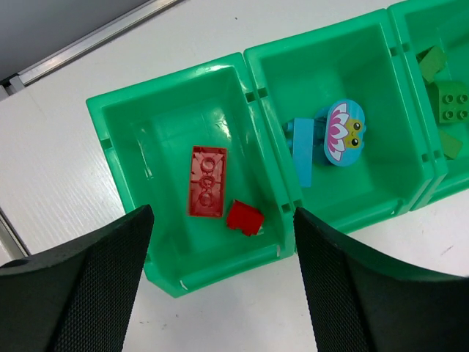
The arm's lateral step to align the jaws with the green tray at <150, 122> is 3 inches to the left.
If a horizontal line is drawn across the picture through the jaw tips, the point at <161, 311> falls below it.
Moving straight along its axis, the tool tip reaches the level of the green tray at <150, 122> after 5 inches.
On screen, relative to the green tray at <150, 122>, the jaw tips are lower.
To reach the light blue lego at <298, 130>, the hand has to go right.
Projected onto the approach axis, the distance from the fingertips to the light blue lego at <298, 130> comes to 5 inches.
